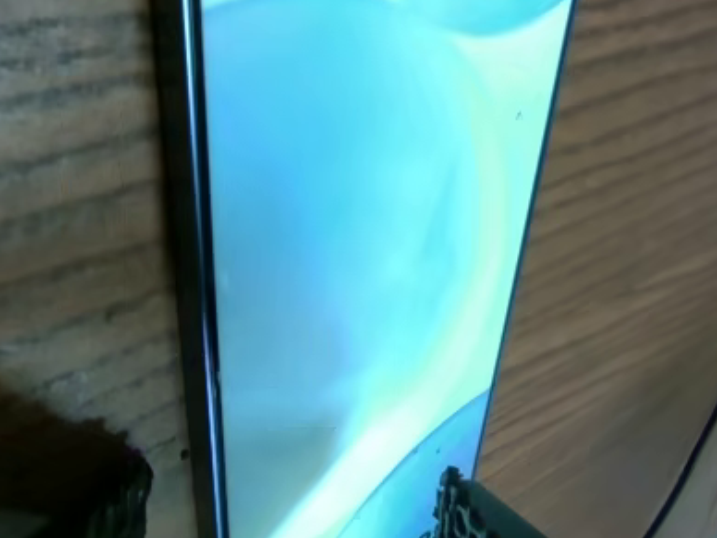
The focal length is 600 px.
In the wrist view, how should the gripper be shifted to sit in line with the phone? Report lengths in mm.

Shift it 9 mm right and 64 mm up.

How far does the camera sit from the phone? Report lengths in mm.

It's roughly 81 mm from the lens.

